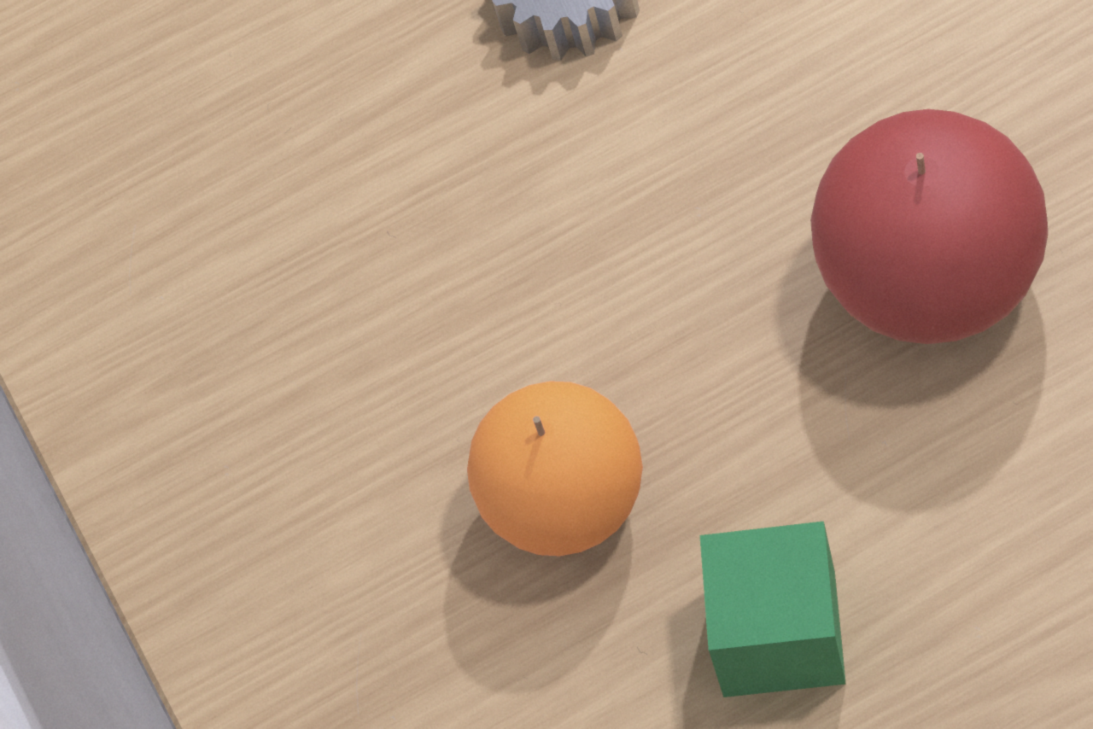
Compute the depth of the cube at [772, 609] in camera coordinates. In cm, please. A rough figure will do. Leave out the unit.
111

How much is the distance from pixel [672, 32] to the cube at [772, 609]? In cm, please. A rough figure will do. Leave out the unit.
26

Find the depth of pixel [672, 32]. In cm, please. A rough figure will do. Leave out the unit.
127

From this vantage point, how far off is pixel [871, 178]? In cm, please. A rough figure will do. Leave out the unit.
114

